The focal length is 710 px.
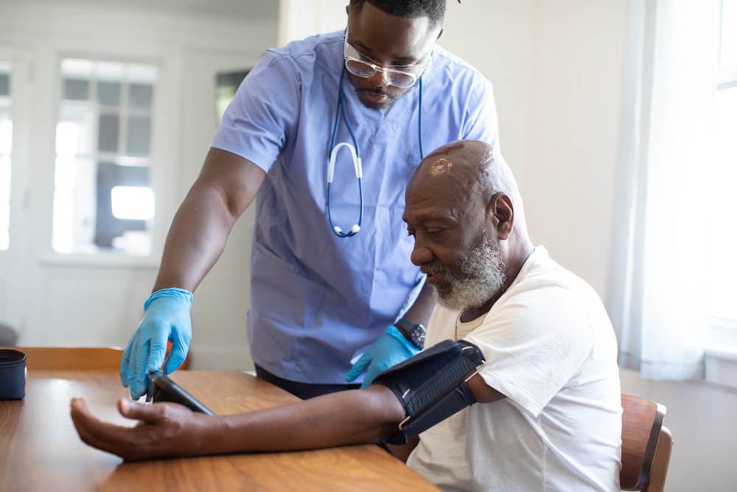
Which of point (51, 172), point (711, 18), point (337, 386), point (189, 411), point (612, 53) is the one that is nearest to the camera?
point (189, 411)

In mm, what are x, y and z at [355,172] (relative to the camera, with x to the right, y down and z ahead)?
(-27, -157, 1518)

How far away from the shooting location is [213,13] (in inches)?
218

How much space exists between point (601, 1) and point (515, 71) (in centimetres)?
49

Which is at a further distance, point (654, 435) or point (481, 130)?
point (481, 130)

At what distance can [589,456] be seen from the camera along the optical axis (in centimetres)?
110

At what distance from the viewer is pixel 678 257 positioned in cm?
218

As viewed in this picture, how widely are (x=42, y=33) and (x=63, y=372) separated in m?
4.56

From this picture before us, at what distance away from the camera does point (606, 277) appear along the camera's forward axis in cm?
243

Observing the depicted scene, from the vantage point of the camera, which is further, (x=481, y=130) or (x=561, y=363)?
(x=481, y=130)

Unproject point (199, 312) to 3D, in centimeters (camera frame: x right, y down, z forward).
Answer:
(-134, 52, 563)

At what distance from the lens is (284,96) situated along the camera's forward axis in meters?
1.47

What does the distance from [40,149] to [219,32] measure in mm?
1648

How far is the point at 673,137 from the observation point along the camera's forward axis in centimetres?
223

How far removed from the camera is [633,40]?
2395 millimetres

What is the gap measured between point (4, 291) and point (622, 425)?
5349 millimetres

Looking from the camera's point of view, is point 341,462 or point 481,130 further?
point 481,130

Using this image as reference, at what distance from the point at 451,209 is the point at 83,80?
507 centimetres

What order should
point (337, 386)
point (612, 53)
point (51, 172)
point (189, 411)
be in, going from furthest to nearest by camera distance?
point (51, 172)
point (612, 53)
point (337, 386)
point (189, 411)

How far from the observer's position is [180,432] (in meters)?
0.84

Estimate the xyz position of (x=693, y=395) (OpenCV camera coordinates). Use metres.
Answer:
(1.01, 0.46, 2.21)

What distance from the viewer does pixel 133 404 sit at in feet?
2.63

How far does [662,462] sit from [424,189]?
0.59 meters
